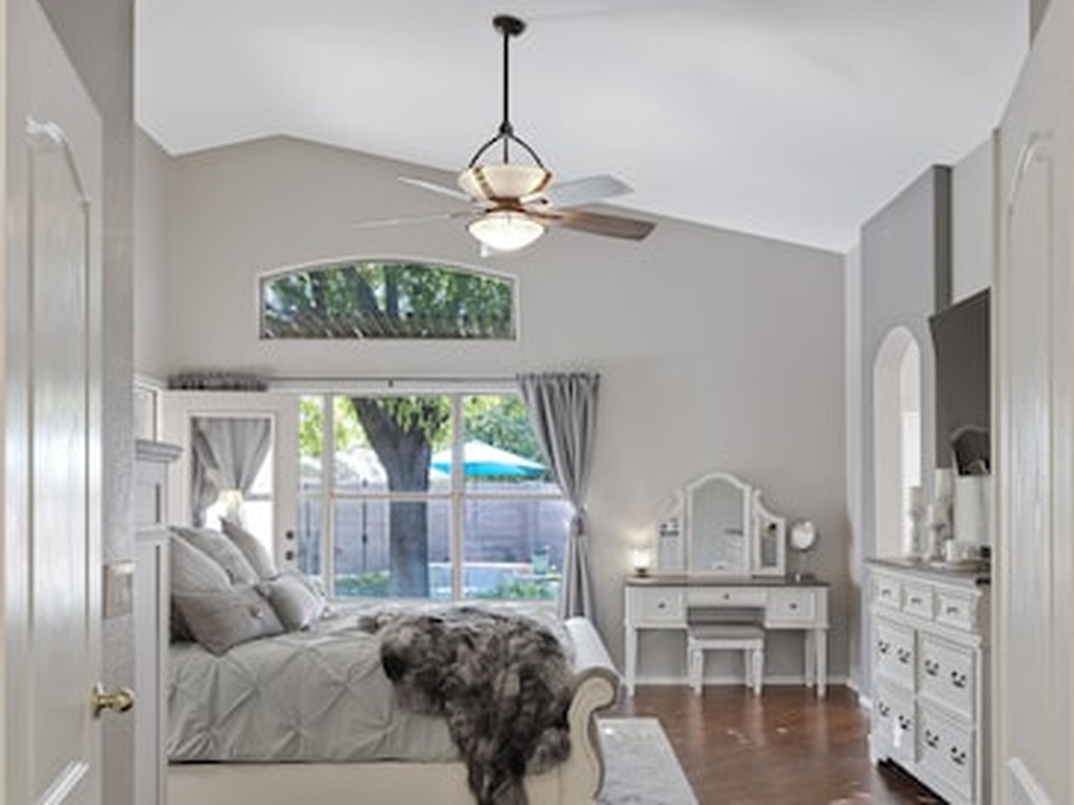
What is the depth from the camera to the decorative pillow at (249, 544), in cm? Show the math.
Edge pixels: (225, 516), (273, 579)
True span across the line of sight ≈ 37.2 cm
Apparent span = √((273 - 225)² + (579 - 516)²) = 79 px
Focal length ≈ 1060 px
Depth = focal length · true span / apparent span = 1060 · 37.2 / 79 = 499.1 cm
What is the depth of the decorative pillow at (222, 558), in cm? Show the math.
Edge pixels: (182, 526), (255, 584)
True span across the line of sight ≈ 38.9 cm
Apparent span = √((255 - 182)² + (584 - 526)²) = 93 px
Depth = focal length · true span / apparent span = 1060 · 38.9 / 93 = 443.4 cm
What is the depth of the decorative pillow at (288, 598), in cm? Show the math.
Edge pixels: (277, 572), (311, 626)
True span across the line of sight ≈ 26.5 cm
Apparent span = √((311 - 277)² + (626 - 572)²) = 64 px
Depth = focal length · true span / apparent span = 1060 · 26.5 / 64 = 438.9 cm
